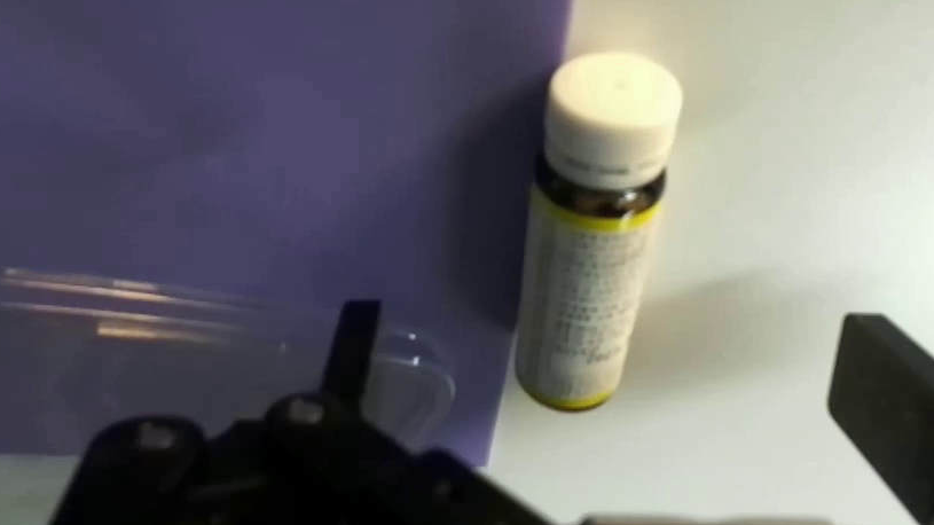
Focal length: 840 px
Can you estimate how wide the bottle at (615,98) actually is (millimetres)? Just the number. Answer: 23
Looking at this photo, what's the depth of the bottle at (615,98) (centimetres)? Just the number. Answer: 14.2
